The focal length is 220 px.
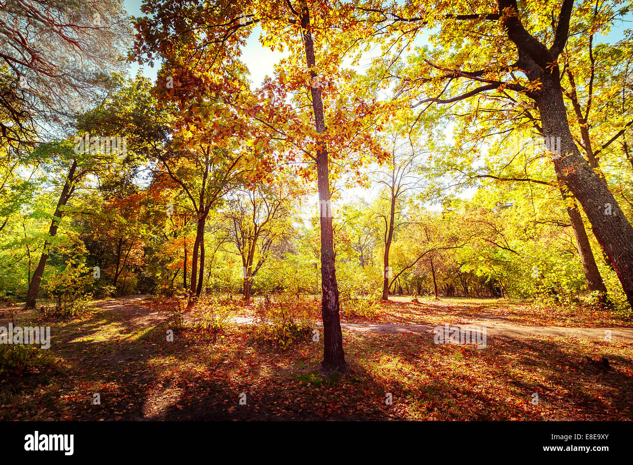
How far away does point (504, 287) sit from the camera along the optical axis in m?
27.2

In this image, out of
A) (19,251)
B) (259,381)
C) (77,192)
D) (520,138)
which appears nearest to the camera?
(259,381)

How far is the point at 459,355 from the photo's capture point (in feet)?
21.6

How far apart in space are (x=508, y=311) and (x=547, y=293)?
3.21 metres

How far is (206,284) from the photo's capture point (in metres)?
21.2

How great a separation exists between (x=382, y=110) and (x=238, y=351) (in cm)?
873

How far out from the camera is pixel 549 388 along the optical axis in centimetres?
460

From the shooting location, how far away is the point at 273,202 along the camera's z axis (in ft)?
62.0

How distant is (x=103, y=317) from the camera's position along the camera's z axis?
12359 millimetres

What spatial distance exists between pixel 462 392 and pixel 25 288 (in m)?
36.5

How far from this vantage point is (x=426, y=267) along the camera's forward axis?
87.2 ft

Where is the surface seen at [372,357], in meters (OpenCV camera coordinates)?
(1.72, 3.83, 6.68)

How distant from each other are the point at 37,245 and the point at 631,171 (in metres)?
39.3

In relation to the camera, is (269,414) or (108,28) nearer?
(269,414)

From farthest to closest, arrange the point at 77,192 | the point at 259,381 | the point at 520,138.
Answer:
the point at 77,192 → the point at 520,138 → the point at 259,381

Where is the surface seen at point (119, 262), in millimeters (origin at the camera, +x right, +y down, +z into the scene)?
(-23542, 3550, 26047)

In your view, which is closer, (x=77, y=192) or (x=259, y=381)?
(x=259, y=381)

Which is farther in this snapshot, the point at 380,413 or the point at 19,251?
the point at 19,251

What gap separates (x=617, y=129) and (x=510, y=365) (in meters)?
11.5

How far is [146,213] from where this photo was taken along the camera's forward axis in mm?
15492

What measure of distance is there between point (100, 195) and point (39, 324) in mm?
9061

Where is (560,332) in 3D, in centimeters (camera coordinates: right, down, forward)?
(889, 364, 795)
